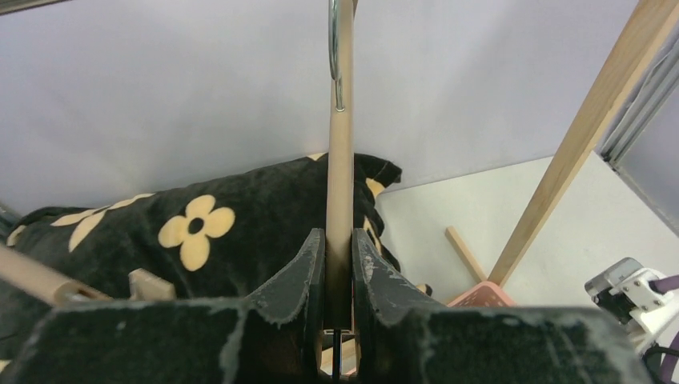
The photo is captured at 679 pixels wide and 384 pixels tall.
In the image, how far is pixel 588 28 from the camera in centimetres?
55.3

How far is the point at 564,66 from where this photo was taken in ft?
1.97

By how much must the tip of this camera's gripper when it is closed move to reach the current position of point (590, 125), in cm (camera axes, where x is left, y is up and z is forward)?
(-21.2, 7.7, 14.4)

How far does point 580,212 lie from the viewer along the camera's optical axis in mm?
679

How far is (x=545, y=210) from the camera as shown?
382mm

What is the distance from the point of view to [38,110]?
475 millimetres

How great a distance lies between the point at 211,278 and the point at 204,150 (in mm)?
233

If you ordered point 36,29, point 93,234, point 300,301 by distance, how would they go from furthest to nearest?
point 93,234 > point 36,29 > point 300,301

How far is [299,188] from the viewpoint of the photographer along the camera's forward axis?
52.1 centimetres

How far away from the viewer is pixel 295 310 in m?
0.07

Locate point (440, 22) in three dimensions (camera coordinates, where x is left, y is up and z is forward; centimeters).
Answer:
(-13.9, 24.7, 49.9)

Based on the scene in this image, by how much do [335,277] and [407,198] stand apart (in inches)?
24.81

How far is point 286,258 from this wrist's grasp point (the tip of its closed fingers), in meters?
0.32

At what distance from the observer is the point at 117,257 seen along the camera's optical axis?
0.46 meters

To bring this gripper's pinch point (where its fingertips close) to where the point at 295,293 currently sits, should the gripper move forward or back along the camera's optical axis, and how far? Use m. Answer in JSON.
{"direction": "back", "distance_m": 0.068}

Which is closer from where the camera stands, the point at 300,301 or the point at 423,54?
the point at 300,301

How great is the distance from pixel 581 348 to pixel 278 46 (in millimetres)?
509

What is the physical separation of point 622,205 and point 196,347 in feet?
2.82

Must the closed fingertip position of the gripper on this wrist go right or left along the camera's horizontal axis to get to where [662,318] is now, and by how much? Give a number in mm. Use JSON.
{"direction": "right", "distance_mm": 215}

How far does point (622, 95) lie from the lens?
10.47 inches

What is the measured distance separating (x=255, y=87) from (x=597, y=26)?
55.4 centimetres

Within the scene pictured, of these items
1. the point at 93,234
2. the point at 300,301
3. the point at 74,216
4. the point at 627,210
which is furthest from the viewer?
the point at 627,210

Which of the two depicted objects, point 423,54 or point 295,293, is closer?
point 295,293

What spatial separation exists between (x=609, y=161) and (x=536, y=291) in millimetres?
414

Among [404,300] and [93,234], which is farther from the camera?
[93,234]

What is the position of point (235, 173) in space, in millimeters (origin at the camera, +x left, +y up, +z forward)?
(201, 37, 631)

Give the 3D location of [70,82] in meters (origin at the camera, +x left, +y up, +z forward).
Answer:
(0.366, 0.148, 0.456)
